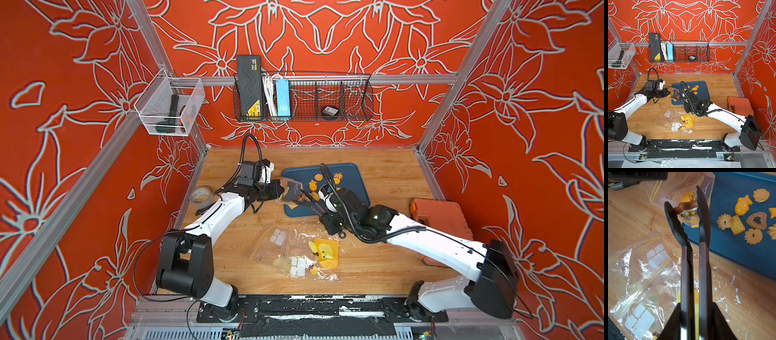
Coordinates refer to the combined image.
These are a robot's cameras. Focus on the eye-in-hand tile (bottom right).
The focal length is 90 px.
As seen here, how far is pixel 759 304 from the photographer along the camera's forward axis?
213 mm

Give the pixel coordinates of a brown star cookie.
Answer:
(687, 206)

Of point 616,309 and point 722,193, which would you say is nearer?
point 616,309

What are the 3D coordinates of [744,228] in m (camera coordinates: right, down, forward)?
(0.141, -0.070, 0.244)

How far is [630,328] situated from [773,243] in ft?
1.286

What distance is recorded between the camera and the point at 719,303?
0.755 feet

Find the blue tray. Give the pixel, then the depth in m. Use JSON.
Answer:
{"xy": [769, 273], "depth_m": 0.219}

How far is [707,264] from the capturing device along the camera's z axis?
0.083m

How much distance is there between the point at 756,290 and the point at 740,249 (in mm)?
99

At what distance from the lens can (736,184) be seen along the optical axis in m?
0.283

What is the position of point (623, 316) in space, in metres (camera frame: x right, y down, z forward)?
(-0.156, 0.130, 0.228)

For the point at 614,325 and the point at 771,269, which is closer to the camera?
the point at 771,269

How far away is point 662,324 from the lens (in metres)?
0.220

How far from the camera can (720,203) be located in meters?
0.281

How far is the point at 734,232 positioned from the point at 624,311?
1.073 feet

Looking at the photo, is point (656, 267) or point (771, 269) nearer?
point (771, 269)

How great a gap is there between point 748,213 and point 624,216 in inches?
16.38

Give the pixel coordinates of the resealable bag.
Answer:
[665, 187]

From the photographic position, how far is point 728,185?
0.288 metres

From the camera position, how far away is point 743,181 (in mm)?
280
